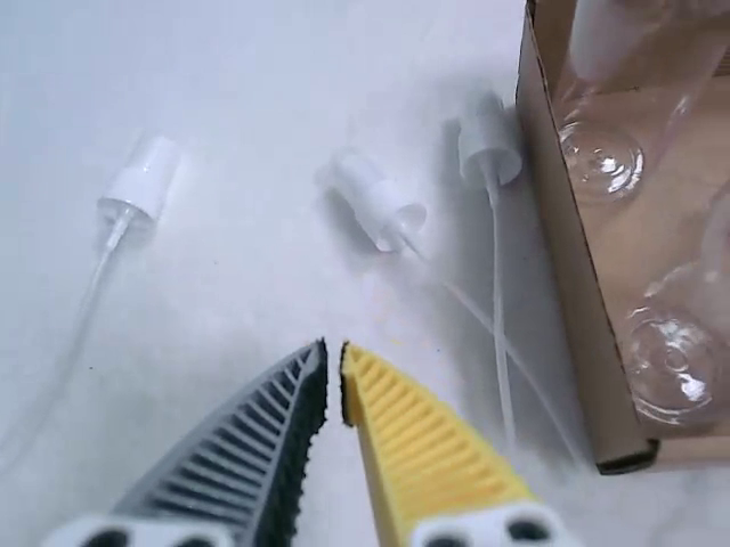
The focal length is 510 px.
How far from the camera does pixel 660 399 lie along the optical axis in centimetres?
16.2

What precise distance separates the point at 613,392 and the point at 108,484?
0.17 meters

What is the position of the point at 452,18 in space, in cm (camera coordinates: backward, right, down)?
(-25.4, 4.2, -12.6)

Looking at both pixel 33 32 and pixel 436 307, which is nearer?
pixel 436 307

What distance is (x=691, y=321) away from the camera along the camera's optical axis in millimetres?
170

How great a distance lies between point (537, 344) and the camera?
0.18m

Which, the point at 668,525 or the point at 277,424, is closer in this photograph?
the point at 277,424

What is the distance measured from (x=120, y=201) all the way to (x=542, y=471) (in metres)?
0.19

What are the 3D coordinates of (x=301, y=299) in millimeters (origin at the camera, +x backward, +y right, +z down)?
(-201, -25, 9)

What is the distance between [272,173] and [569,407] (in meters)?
0.15

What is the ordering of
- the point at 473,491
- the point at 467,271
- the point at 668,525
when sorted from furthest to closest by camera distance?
1. the point at 467,271
2. the point at 668,525
3. the point at 473,491

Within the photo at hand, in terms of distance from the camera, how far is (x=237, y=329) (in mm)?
199

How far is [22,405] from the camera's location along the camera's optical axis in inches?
7.85

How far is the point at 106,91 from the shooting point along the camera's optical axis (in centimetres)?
27.3

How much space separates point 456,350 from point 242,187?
11.9cm

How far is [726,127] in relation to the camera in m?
0.20

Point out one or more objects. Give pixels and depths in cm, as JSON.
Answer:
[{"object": "box", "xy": [570, 286], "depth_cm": 16.1}]

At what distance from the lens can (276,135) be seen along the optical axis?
9.46 inches
